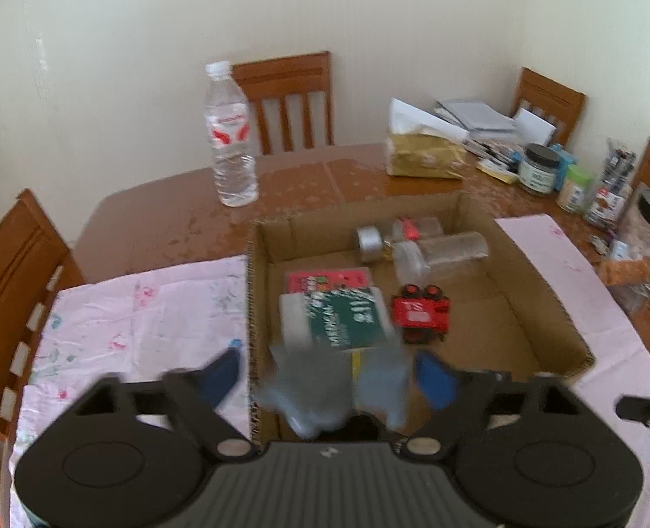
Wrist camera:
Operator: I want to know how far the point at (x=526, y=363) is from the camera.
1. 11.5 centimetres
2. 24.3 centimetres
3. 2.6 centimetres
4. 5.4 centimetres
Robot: 2
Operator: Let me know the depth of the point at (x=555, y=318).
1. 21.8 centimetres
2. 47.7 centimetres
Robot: 1
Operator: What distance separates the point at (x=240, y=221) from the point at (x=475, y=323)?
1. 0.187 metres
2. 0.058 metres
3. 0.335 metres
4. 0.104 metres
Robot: 3
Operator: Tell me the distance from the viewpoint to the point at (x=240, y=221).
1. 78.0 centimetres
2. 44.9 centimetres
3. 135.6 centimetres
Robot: 2
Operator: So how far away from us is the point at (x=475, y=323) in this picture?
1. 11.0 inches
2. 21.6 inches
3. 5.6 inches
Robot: 1
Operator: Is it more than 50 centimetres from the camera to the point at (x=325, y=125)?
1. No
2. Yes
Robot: 2
